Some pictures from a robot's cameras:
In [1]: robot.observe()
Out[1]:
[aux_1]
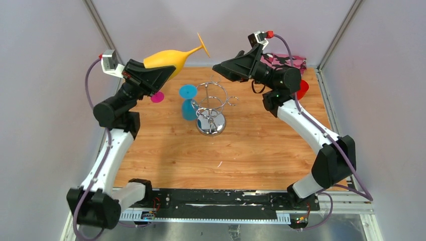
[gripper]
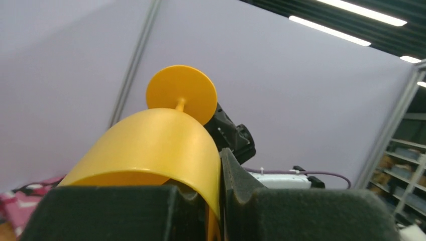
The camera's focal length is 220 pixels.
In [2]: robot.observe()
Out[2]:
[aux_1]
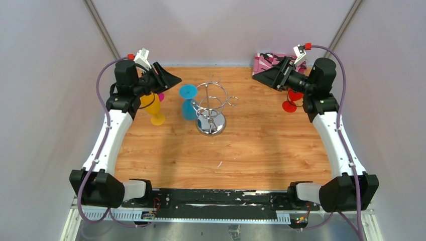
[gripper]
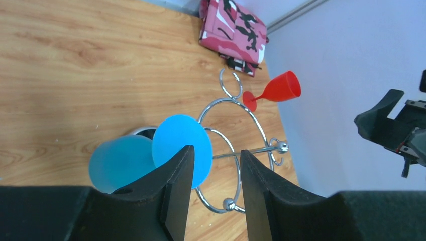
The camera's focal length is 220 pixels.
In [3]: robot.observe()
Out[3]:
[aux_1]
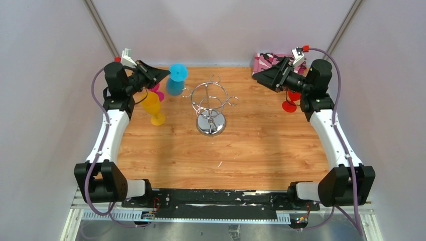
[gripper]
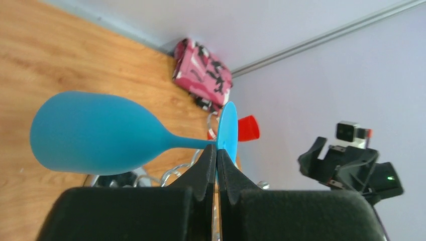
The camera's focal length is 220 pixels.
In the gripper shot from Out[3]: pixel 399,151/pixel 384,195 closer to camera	pixel 384,195
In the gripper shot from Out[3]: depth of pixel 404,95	72 cm
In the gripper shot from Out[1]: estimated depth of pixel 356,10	230 cm
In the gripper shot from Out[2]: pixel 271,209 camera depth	6 cm
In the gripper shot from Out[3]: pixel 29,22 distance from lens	37 cm
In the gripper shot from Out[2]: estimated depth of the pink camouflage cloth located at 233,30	65 cm
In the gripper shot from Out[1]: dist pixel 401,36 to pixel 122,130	346 cm
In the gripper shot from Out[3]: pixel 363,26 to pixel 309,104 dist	33 cm
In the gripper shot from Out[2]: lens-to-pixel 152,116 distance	47 cm
